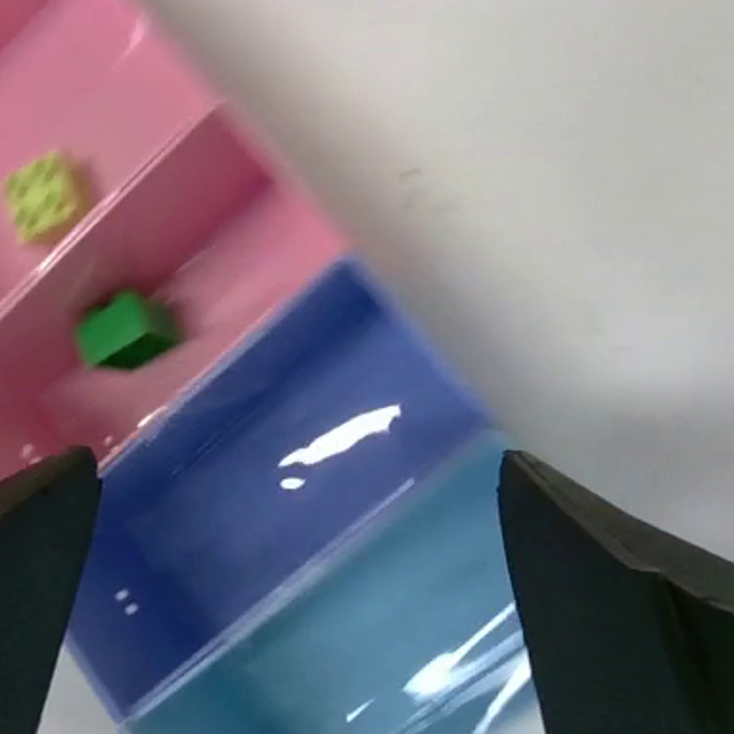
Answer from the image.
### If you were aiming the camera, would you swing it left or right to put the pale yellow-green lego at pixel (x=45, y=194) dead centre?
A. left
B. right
A. left

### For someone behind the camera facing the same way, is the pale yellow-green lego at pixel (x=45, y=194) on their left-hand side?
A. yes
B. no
A. yes

